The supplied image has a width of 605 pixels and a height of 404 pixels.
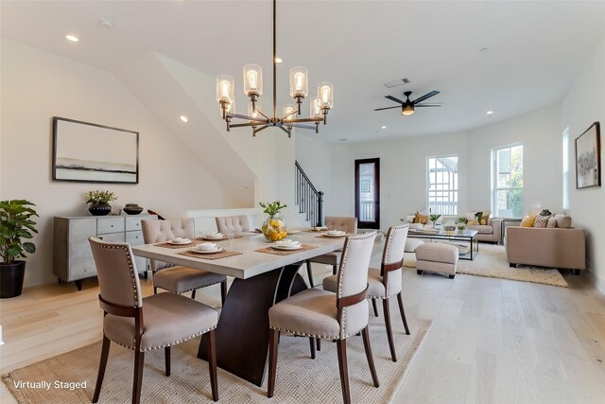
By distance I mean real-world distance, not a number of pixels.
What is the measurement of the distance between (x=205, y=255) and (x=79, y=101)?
374 centimetres

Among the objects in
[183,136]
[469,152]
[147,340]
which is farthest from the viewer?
[469,152]

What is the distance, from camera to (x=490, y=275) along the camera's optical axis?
14.0ft

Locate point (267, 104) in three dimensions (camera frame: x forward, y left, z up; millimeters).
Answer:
(5473, 621, 1753)

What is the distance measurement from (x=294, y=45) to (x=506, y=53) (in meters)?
2.63

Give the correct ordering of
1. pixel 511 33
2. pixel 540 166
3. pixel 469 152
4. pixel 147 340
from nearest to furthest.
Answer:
pixel 147 340, pixel 511 33, pixel 540 166, pixel 469 152

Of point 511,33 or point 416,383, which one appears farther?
point 511,33

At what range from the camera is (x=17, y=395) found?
1.71 m

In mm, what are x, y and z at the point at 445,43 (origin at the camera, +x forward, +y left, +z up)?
(3533, -1665, 1835)

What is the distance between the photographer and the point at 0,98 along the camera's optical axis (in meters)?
3.48

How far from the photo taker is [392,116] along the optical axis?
264 inches

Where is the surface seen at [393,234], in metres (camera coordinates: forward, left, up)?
(2.26, -0.68, -0.24)

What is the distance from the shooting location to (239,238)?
274 cm

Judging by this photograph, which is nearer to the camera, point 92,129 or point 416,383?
point 416,383

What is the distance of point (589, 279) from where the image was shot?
4051 millimetres

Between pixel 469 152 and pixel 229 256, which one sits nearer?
pixel 229 256

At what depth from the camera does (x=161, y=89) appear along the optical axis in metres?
4.37

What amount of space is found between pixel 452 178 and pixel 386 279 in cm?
739

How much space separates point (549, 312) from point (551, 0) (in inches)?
115

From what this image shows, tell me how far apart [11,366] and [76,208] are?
2591 millimetres

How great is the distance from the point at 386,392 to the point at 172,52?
4186mm

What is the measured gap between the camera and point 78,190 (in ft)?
13.6

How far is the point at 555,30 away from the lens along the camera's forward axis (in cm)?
327
